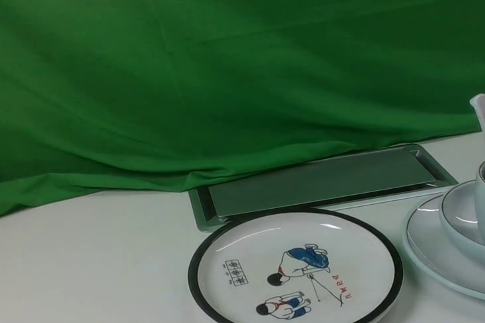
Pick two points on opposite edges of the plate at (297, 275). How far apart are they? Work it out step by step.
Physical size ≈ 18.6 cm
Opposite edges: (189, 289), (402, 269)
Size in pixels = sqrt((402 - 189)^2 + (289 - 269)^2) = 214 px
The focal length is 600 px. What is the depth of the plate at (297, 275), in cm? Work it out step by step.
Distance from the camera = focal length * physical size / size in pixels = 600 * 18.6 / 214 = 52.1 cm
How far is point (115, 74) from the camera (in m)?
0.623
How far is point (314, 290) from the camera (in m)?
0.532
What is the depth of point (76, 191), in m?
0.673
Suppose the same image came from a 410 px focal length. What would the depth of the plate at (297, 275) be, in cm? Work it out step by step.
Distance from the camera = focal length * physical size / size in pixels = 410 * 18.6 / 214 = 35.6 cm
